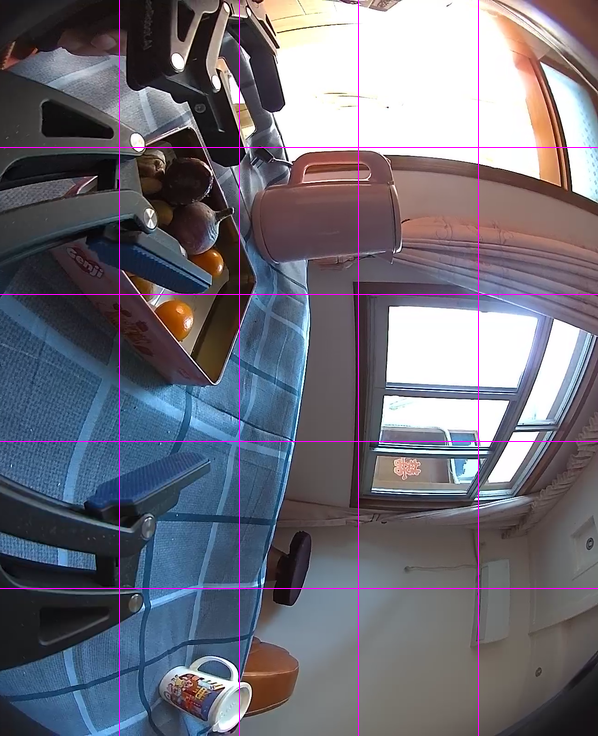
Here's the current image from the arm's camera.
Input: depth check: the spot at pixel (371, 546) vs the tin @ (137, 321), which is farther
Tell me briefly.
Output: The more distant is the spot at pixel (371, 546).
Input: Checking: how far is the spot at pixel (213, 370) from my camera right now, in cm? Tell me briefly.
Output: It's 26.1 cm away.
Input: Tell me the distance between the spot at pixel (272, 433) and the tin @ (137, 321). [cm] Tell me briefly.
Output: Straight line: 27.6 cm.
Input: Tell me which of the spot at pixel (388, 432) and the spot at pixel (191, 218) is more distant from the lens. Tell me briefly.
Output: The spot at pixel (388, 432) lies farther out.
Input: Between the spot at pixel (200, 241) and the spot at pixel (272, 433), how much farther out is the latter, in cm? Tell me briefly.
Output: Looks like 18.5 cm.
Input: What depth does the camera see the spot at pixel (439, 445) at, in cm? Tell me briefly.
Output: Close to 164.4 cm.
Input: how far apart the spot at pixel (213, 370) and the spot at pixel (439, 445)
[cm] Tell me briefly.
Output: approx 186.0 cm
